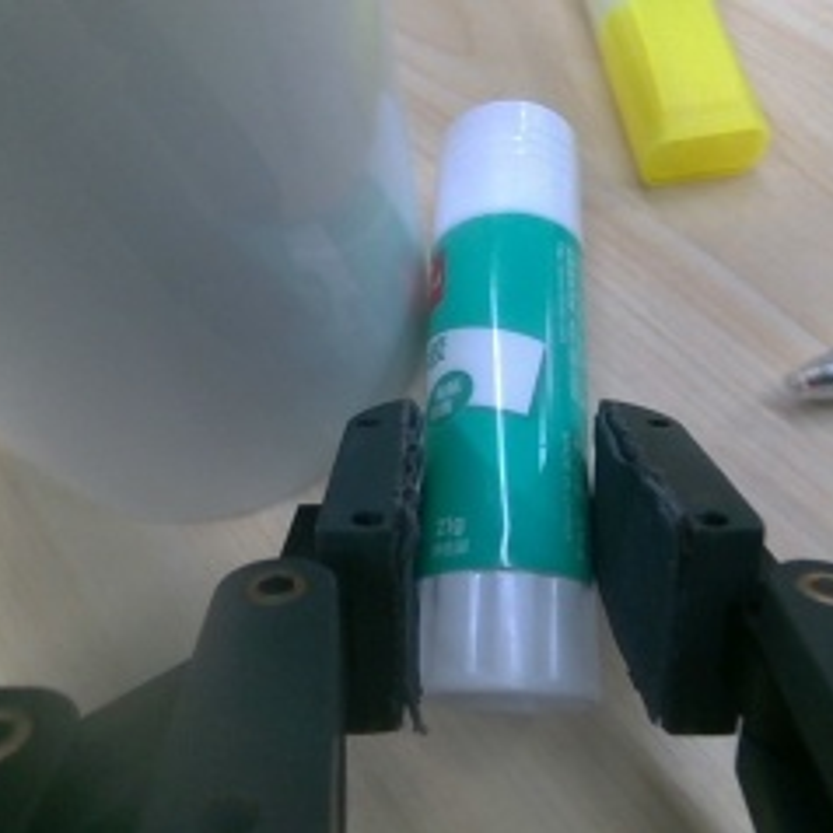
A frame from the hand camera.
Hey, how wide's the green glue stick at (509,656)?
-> 2.0 cm
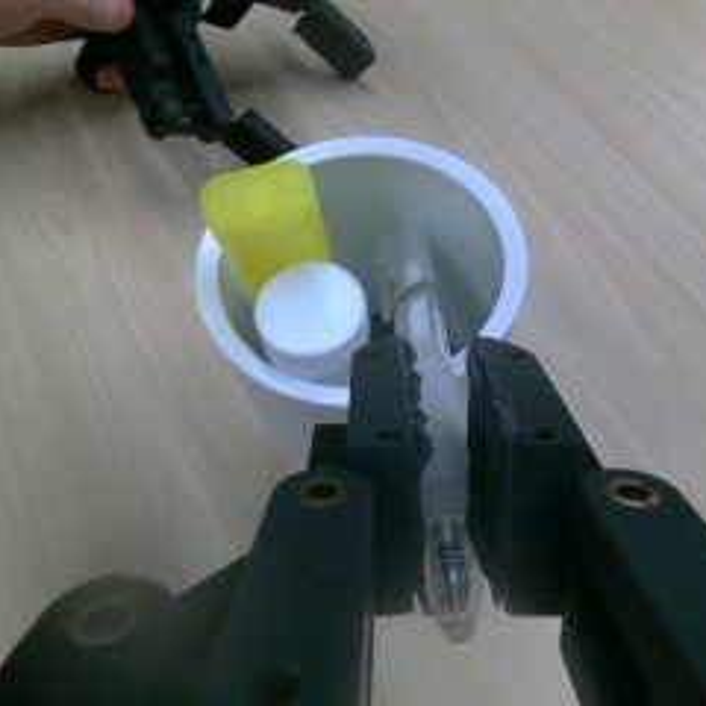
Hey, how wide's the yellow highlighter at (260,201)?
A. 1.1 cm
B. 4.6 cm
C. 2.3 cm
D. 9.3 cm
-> C
